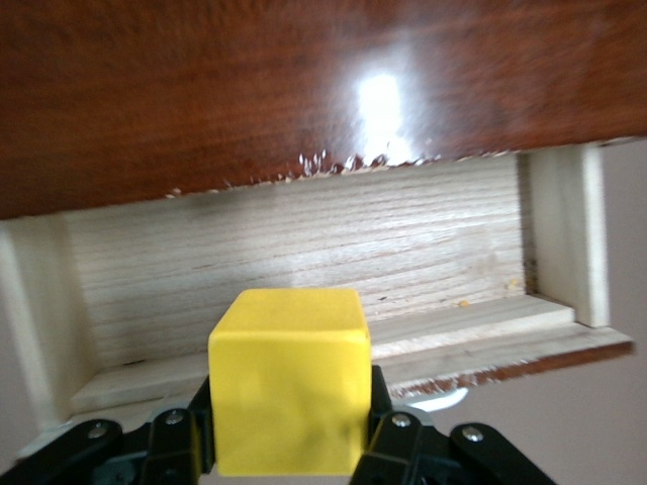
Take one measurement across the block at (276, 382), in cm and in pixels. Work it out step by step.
True size ≈ 5.3 cm
Endpoints: (209, 382), (371, 382)
Apparent size = 371 - 209 = 162 px
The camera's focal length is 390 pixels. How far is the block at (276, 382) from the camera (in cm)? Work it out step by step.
Depth = focal length × true size / apparent size = 390 × 5.3 / 162 = 12.8 cm
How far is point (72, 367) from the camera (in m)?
0.226
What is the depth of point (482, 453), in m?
0.099
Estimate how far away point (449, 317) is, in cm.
26.0
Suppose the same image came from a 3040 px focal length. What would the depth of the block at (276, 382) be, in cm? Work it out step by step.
Depth = focal length × true size / apparent size = 3040 × 5.3 / 162 = 99.5 cm
